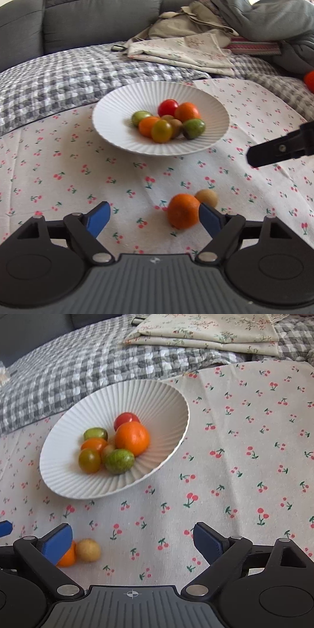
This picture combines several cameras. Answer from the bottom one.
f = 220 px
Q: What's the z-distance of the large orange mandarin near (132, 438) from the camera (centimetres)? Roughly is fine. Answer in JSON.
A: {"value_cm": 24}
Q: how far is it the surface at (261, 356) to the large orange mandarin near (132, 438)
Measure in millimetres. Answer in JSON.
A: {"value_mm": 276}
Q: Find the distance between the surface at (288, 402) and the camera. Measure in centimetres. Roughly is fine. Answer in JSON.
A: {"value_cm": 26}
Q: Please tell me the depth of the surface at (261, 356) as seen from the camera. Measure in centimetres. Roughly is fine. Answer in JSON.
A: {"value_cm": 31}
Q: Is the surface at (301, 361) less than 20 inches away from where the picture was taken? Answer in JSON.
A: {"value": true}
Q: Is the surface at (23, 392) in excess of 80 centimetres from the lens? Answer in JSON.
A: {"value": false}
